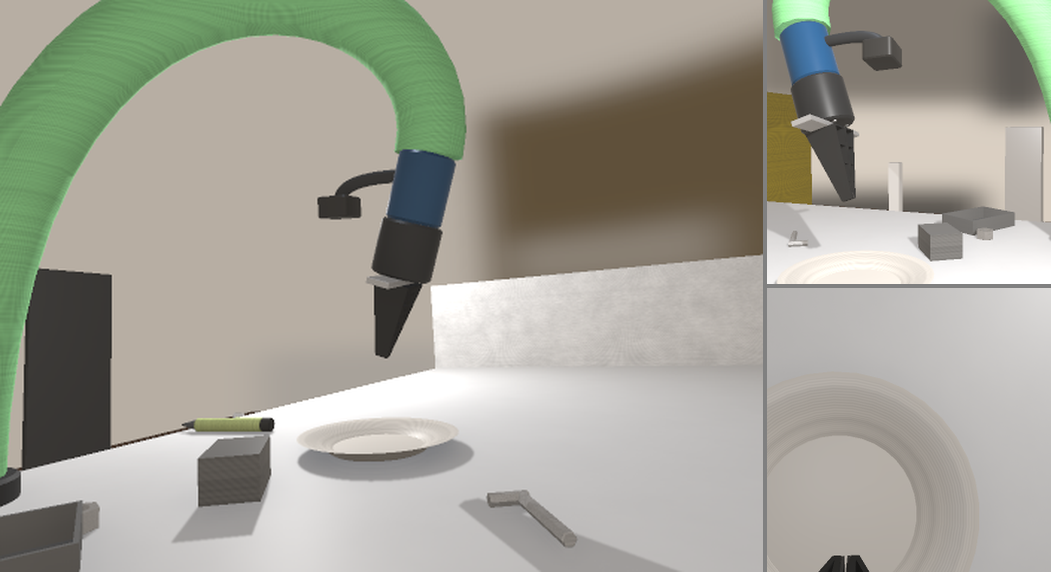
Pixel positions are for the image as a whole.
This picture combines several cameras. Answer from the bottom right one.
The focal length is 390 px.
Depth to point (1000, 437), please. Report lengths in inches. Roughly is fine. 11 inches
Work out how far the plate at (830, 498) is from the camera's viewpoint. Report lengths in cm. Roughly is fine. 24 centimeters
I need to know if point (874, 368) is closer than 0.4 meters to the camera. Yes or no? Yes
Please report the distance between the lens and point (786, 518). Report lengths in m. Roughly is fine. 0.23 meters
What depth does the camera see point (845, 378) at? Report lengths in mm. 237 millimeters
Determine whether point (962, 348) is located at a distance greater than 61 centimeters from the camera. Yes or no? No
